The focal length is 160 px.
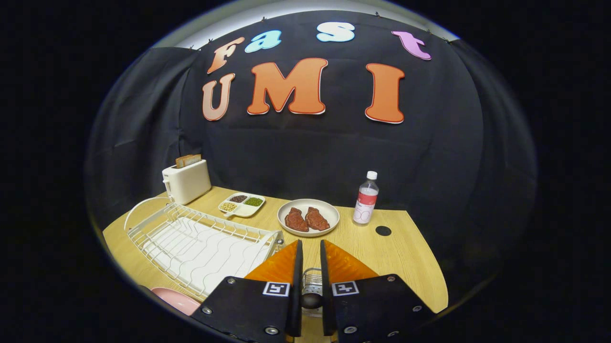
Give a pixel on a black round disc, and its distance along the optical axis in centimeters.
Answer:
(382, 230), 41.4 centimeters

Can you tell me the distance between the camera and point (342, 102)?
0.49 meters

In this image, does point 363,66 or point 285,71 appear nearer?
point 363,66

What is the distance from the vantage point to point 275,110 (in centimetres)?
55.7

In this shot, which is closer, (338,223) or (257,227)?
(257,227)

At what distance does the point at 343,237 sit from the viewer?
0.39 m

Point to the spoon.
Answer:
(311, 301)

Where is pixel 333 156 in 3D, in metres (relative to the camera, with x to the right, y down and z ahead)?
(0.088, -0.091, 0.573)

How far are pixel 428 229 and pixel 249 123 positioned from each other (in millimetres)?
1033

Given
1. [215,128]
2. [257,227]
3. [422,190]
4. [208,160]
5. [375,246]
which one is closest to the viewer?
[375,246]

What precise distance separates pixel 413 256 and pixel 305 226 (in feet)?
1.05

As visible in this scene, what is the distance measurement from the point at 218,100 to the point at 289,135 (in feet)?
1.54

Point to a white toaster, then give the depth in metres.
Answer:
(186, 181), 0.443 metres

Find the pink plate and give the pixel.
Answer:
(176, 299)

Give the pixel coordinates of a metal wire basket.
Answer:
[313, 278]

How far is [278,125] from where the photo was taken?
57.7 cm

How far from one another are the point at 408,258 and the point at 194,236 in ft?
1.85

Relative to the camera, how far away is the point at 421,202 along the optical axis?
1.817 ft

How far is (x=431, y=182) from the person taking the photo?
0.51 m

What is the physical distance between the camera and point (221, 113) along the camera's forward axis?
2.047ft

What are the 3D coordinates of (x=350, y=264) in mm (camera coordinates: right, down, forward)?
(29, 72, 94)

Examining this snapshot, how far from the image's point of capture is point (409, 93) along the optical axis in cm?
41.1

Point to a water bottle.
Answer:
[366,199]
